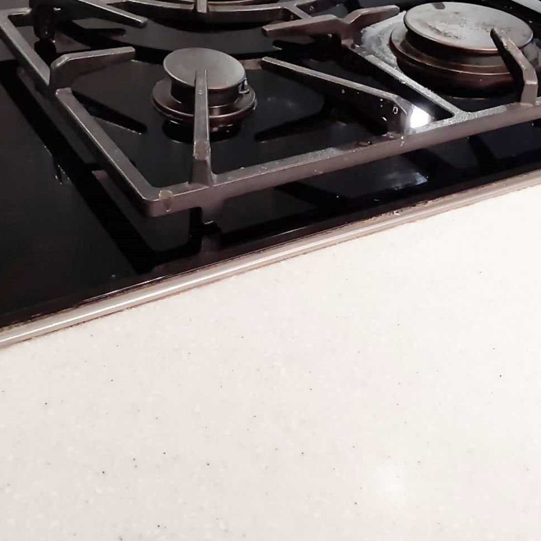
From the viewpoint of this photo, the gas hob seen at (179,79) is 75.7 cm away.
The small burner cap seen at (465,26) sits 86.9 cm from the camera.
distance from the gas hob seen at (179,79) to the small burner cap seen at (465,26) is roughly 23.2 cm
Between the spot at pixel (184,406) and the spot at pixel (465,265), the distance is 19.4 cm.
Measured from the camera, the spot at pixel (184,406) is 62.3 cm away.
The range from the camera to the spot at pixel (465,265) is 71.1 cm.
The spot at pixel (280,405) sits 62.7 cm from the camera.
